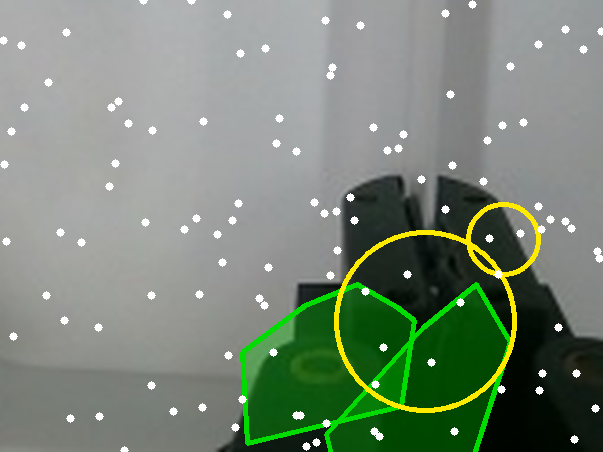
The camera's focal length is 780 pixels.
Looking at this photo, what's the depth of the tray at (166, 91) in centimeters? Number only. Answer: 20.1
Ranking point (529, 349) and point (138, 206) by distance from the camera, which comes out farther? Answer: point (138, 206)
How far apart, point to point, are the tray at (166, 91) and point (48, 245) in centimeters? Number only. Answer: 5.0
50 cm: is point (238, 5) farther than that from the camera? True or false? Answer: false
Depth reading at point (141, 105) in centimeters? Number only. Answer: 20.2
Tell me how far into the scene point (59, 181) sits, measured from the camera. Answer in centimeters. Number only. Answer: 20.4
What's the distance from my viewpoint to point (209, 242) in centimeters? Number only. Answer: 20.2
